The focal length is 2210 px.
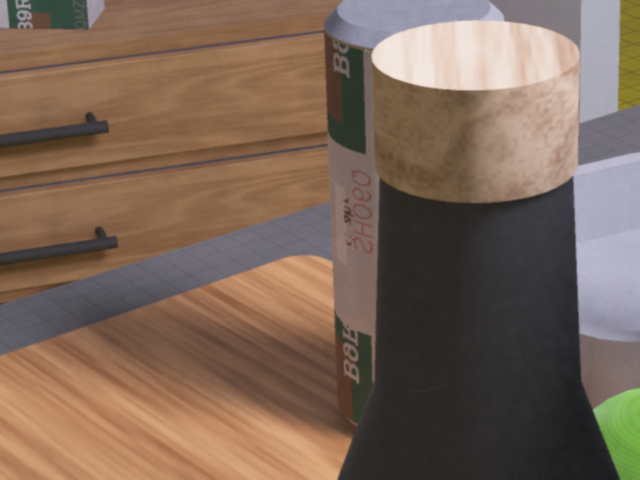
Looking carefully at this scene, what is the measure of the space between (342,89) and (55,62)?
127.2 centimetres

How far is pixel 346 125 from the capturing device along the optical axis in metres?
0.644

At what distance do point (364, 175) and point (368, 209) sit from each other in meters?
0.011

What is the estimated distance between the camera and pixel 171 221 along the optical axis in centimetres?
196.2

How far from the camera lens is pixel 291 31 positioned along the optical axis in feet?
6.354

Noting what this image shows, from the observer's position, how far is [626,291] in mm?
768

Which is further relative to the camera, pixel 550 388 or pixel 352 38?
pixel 352 38

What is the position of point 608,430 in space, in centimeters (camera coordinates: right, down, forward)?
(7.1, 4.7, 54.2)

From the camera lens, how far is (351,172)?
64.9cm

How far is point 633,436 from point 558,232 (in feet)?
0.735

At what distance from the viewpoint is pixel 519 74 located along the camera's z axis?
0.311 meters

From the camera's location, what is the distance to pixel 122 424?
0.700 meters

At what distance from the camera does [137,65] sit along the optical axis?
1896 millimetres

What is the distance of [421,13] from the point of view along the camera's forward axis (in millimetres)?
642

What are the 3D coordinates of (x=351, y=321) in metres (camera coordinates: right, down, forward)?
(0.010, 0.025, 0.671)

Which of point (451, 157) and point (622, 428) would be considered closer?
point (451, 157)

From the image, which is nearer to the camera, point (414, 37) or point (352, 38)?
point (414, 37)

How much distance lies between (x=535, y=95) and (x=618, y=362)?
1.244 feet

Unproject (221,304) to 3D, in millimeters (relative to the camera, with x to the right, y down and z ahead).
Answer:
(-35, 23, 777)

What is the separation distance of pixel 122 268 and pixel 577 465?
48.9cm

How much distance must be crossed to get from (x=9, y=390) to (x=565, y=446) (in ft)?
1.366

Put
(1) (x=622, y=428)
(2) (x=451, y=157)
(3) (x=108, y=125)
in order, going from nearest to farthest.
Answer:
(2) (x=451, y=157), (1) (x=622, y=428), (3) (x=108, y=125)

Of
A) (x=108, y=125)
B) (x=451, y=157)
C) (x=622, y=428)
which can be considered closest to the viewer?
(x=451, y=157)
